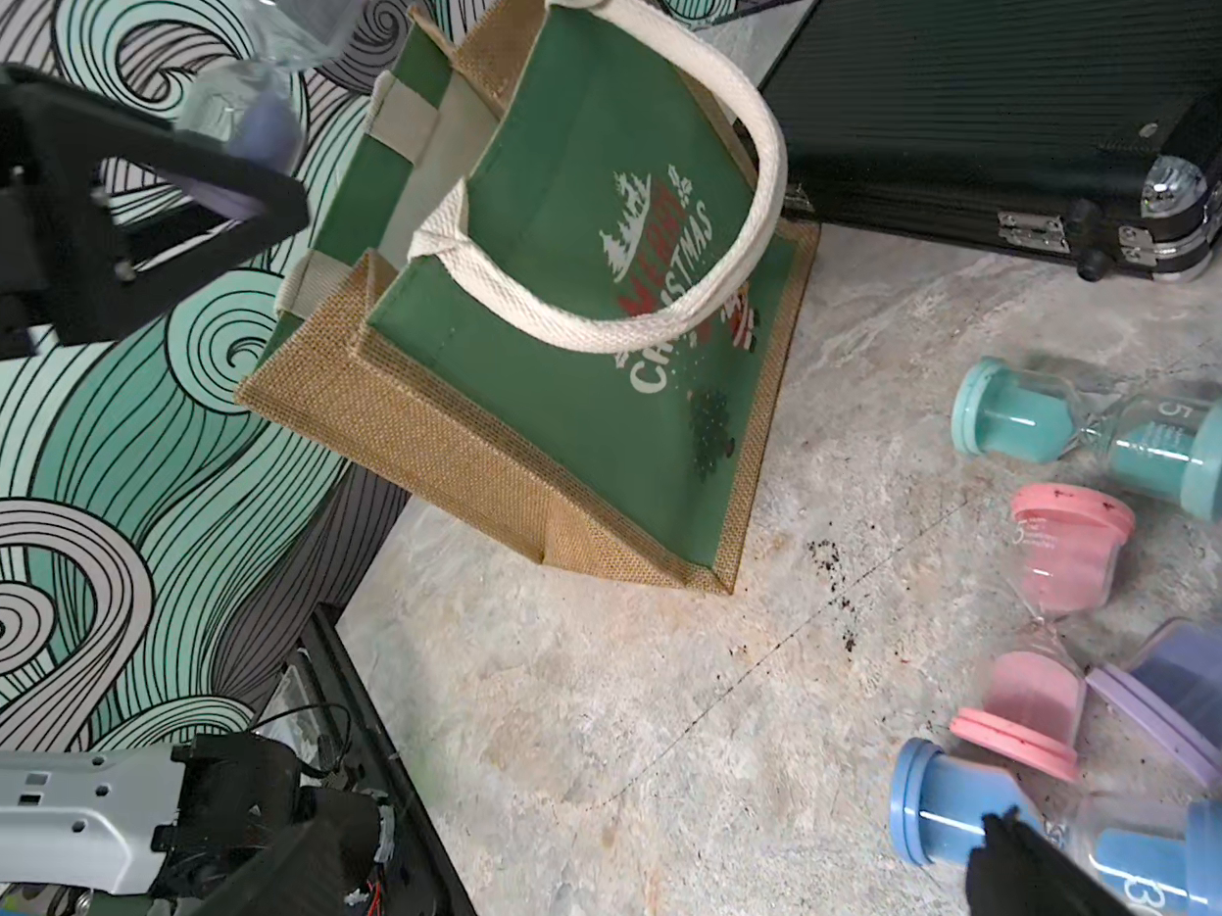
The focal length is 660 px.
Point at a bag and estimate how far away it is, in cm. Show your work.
Pixel: (597, 414)
Edges: (468, 521), (694, 38)
Size in the image = sqrt((694 - 468)**2 + (521 - 38)**2) = 533 px
Physical size ~ 28.9 cm
Distance from the camera = focal length * physical size / size in the image = 660 * 28.9 / 533 = 35.8 cm
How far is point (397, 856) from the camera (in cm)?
46.4
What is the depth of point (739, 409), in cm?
41.7
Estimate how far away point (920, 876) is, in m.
0.274
